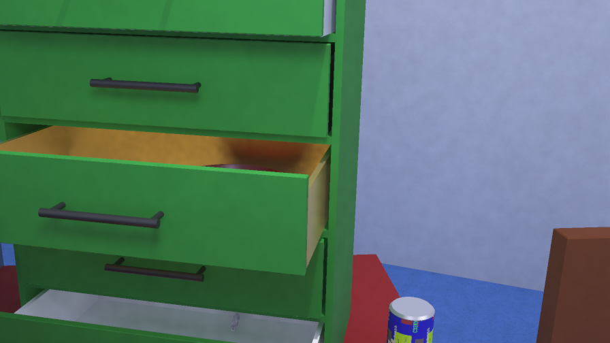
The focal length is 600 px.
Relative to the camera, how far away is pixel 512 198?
2830 mm

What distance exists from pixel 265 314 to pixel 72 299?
0.407m

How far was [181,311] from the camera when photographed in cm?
114.8

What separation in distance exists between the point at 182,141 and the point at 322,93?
1.020ft

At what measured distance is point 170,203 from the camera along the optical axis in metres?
0.715

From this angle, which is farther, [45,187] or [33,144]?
[33,144]

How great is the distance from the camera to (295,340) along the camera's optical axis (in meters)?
1.061

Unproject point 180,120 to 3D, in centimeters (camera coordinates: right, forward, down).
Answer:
(-17.1, 83.0, -7.1)

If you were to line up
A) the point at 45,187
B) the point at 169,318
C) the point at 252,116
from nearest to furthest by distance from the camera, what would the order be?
1. the point at 45,187
2. the point at 252,116
3. the point at 169,318

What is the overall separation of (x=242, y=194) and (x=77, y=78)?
1.070ft

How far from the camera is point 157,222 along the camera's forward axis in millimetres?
690

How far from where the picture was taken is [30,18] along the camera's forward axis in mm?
762

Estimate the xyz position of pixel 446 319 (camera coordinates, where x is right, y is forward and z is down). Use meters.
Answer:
(0.617, 2.625, 0.644)

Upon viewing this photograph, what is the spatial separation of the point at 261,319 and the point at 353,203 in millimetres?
281

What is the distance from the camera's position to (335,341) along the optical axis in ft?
3.151

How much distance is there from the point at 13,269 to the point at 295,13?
38.55 inches

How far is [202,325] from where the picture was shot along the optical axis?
1.101m

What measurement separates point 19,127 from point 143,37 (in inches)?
11.04

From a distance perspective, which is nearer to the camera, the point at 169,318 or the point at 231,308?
the point at 231,308

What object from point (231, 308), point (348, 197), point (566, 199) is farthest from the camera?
point (566, 199)

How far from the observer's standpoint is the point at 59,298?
1050 millimetres

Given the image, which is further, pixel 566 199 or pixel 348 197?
pixel 566 199

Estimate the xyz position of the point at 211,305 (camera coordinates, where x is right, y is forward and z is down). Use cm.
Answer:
(-14.0, 90.5, 20.1)
